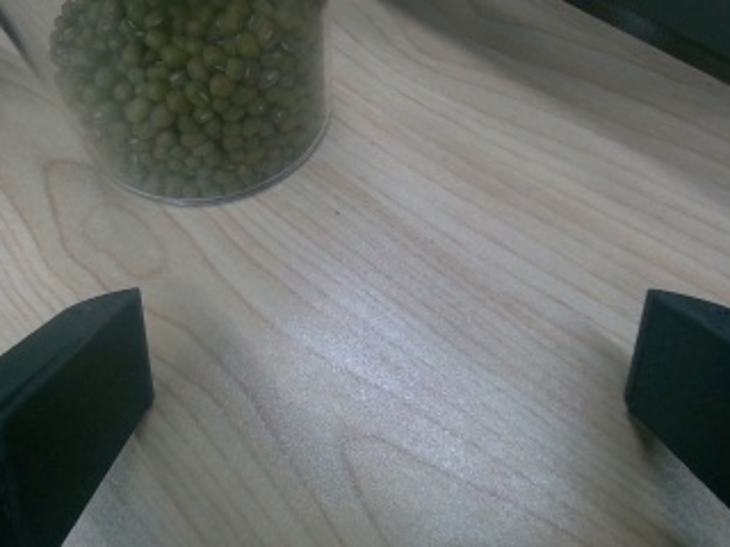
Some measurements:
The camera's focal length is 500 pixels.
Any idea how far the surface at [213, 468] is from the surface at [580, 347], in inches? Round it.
3 in

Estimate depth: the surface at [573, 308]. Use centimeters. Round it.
10 cm

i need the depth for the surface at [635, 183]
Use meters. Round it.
0.12 m

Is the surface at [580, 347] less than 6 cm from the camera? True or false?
false

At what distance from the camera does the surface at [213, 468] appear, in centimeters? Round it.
9 cm

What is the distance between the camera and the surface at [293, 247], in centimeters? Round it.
11 cm

